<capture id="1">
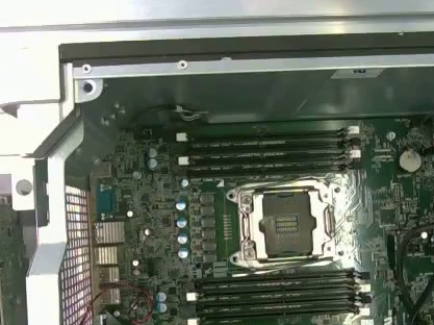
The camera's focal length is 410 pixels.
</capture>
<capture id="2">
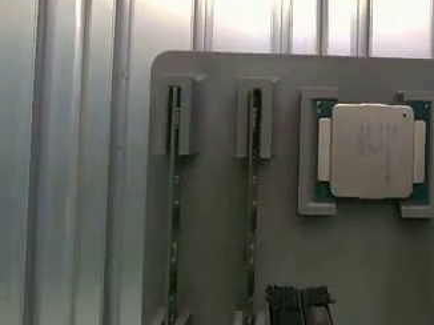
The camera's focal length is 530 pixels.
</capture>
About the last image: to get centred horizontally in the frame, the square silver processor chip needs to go left.
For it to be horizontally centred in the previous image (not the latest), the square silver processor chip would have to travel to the left.
